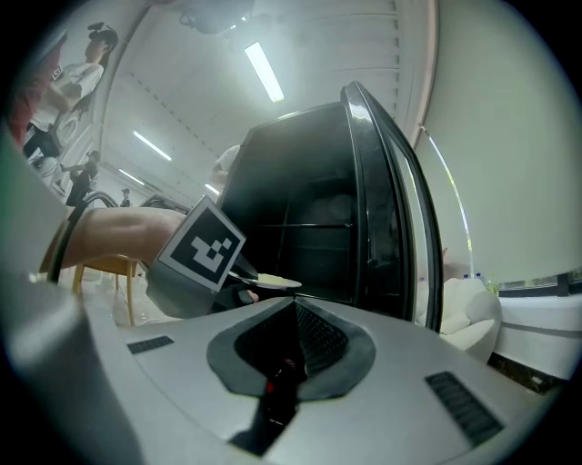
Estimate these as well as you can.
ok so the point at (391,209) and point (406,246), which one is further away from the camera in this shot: The point at (391,209).
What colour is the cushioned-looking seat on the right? White or cream
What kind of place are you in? I'm indoors, in a bright room with a pale ceiling and strip lights.
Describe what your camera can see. A tall, glossy black cabinet-like appliance stands in the middle of the view, with a gripper at the bottom of the frame. On the left, a bare arm reaches in beside another device bearing a square black-and-white marker, and other people are in the background. On the right there's a plain, pale wall and a white, cushioned-looking seat.
